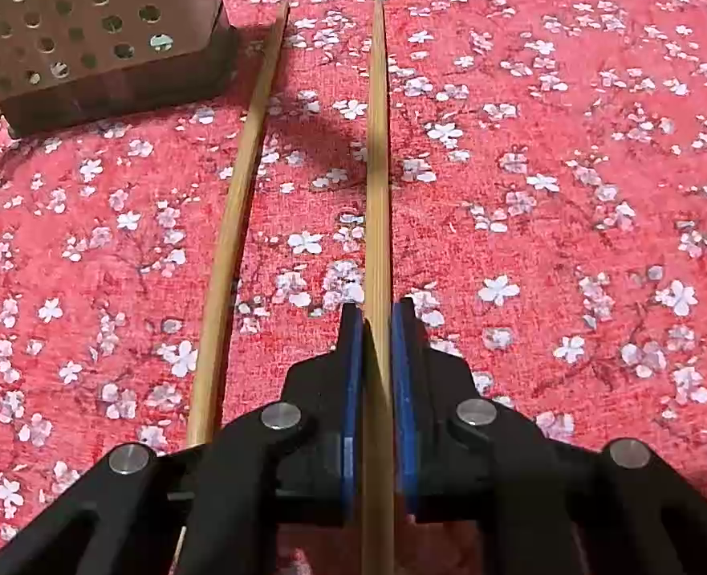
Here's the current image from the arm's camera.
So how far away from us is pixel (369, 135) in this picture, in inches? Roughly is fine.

7 in

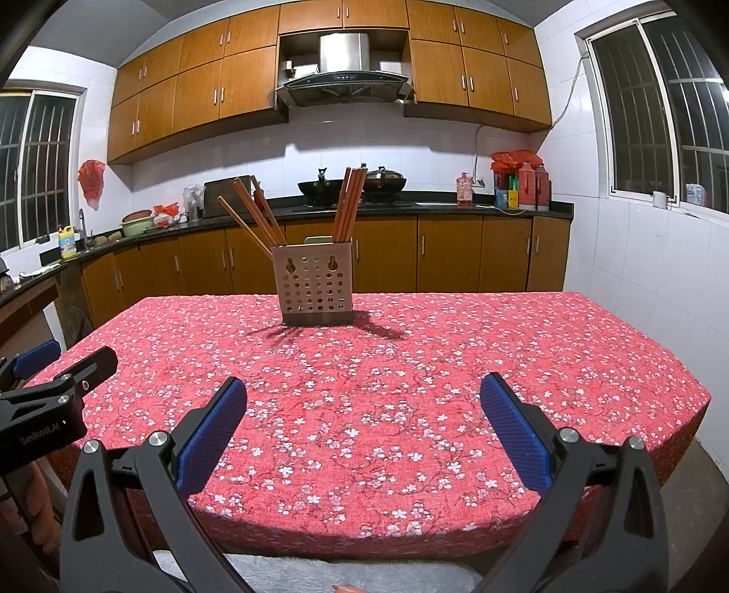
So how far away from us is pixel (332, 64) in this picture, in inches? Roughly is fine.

55 in

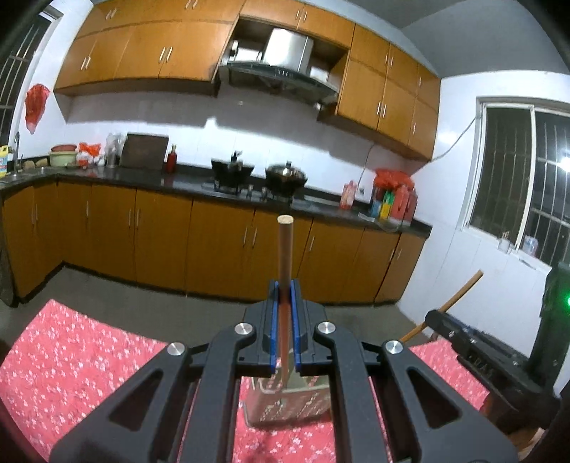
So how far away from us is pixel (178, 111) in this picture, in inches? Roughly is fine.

57 in

